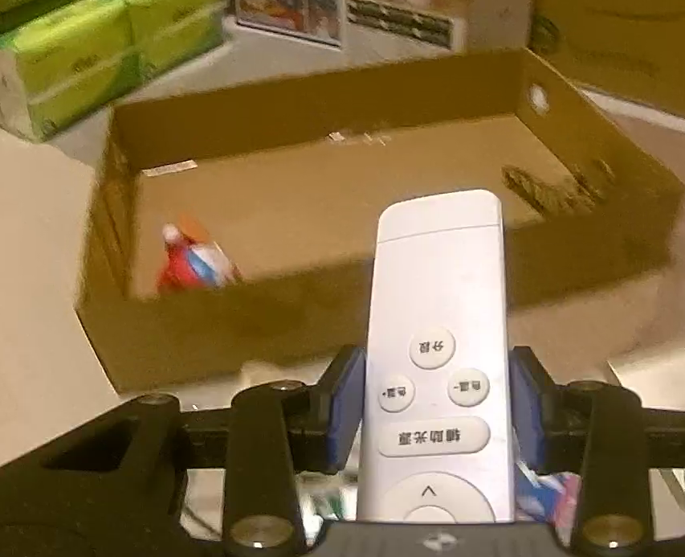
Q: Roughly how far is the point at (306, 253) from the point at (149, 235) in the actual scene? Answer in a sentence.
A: A straight line from the point at (306, 253) to the point at (149, 235) would be 11.0 centimetres long.
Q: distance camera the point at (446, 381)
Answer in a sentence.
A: From the lens, the point at (446, 381) is about 13.7 centimetres away.
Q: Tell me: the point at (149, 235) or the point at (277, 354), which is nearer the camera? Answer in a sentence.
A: Looking at the point at (149, 235) and the point at (277, 354), what sits nearer the lens is the point at (277, 354).
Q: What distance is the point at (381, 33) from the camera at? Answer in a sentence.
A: The point at (381, 33) has a depth from the camera of 48.2 centimetres.
